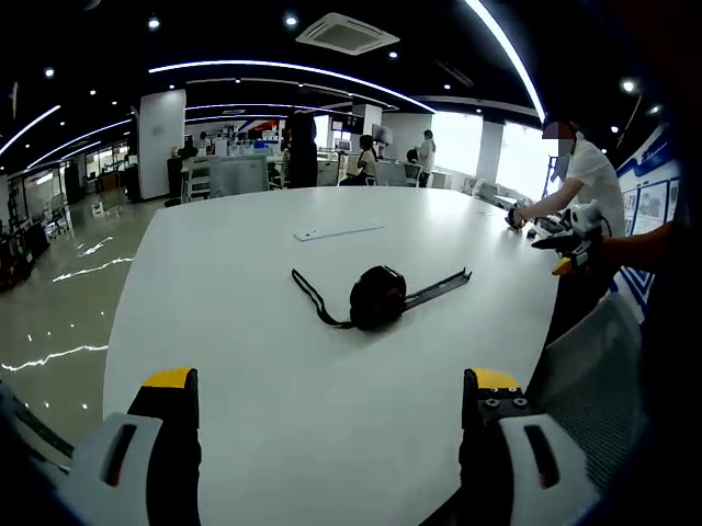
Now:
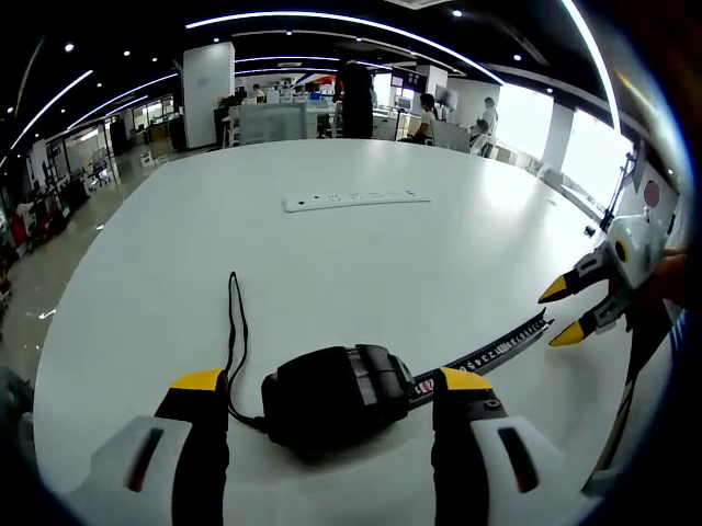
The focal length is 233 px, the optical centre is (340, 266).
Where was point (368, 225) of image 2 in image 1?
[353, 243]
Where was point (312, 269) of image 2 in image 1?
[334, 265]
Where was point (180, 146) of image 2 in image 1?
[134, 197]
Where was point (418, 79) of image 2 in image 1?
[356, 121]
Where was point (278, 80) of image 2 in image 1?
[221, 128]
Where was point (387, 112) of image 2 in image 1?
[327, 154]
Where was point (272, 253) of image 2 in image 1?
[308, 261]
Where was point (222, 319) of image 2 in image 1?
[298, 291]
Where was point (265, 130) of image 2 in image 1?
[233, 182]
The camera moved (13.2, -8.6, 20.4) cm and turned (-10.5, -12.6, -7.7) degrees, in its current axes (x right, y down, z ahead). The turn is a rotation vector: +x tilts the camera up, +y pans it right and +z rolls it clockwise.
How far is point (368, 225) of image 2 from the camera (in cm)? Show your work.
Match in image 1: (353, 243)
Lens distortion: small
Corrected for the turn = (353, 243) rotated by (10.5, 12.6, 7.7) degrees = (414, 202)
Disparity in x = 414 - 368 = 46 px
Pixels from centre = 414 - 340 = 74 px
Depth = (focal length × move right - pixels from centre × move ahead) / disparity = (233 × 13.2 - 74 × 20.4) / 46 = (3075.6 - 1509.6) / 46 = 1566 / 46 = 34.0 cm
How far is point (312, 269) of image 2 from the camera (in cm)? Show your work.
Match in image 1: (334, 265)
Lens distortion: small
Corrected for the turn = (334, 265) rotated by (10.5, 12.6, 7.7) degrees = (389, 224)
Disparity in x = 389 - 312 = 77 px
Pixels from centre = 389 - 340 = 49 px
Depth = (focal length × move right - pixels from centre × move ahead) / disparity = (233 × 13.2 - 49 × 20.4) / 77 = (3075.6 - 999.6) / 77 = 2076 / 77 = 27.0 cm
